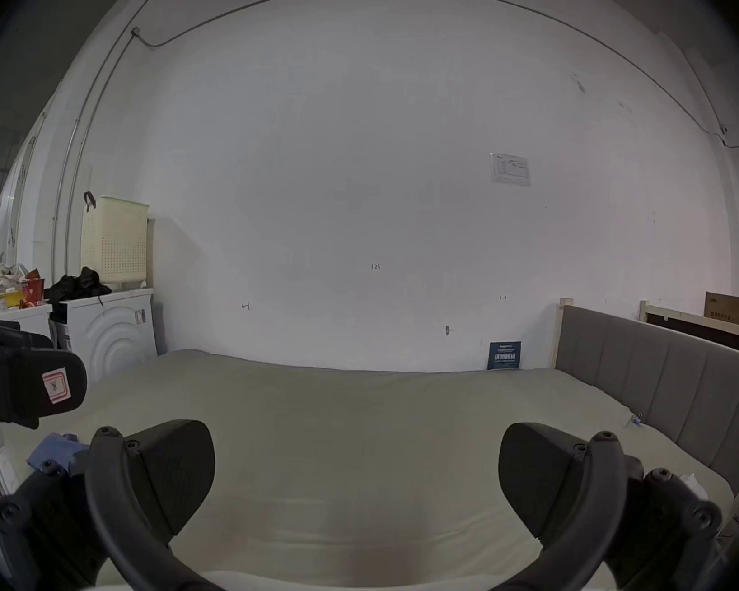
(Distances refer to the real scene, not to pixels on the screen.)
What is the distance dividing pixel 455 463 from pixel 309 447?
13.98 inches

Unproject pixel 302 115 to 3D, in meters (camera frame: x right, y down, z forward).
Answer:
(-0.329, -0.915, 1.066)

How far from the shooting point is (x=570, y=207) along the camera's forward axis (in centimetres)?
105.1

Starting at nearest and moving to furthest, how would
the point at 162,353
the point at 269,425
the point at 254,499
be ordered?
the point at 254,499 → the point at 269,425 → the point at 162,353

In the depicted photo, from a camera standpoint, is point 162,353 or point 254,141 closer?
point 254,141

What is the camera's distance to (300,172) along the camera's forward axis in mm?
1100

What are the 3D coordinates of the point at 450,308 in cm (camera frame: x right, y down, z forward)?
(36.7, 5.9, 113.2)

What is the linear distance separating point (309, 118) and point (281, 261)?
2.431 feet

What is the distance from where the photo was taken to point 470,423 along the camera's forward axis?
665 millimetres

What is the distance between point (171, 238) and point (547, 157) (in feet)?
6.998

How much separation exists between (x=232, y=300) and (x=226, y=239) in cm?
30.8

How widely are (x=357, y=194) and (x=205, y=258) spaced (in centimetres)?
85.0

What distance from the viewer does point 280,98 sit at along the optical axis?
1056 millimetres

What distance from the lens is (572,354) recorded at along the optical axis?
89.2cm

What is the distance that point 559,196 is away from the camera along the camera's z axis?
105.0 cm

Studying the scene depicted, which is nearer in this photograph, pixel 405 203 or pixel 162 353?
pixel 405 203

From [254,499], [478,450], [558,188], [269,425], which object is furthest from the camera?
[558,188]

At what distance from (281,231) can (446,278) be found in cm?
78.8

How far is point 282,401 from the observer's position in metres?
0.775

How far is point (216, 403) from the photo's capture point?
2.275 feet

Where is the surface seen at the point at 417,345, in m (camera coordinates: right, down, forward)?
(0.221, 0.227, 1.151)

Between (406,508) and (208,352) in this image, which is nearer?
(406,508)

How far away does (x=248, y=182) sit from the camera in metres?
1.113
